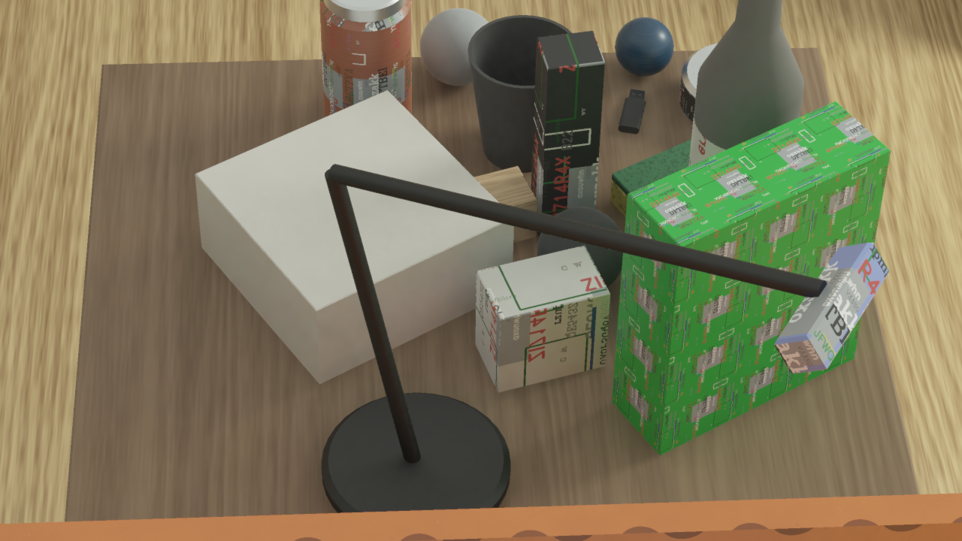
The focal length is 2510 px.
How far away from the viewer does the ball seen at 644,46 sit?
204cm
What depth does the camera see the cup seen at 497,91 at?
192cm
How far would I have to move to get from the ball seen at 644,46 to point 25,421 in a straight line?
101cm
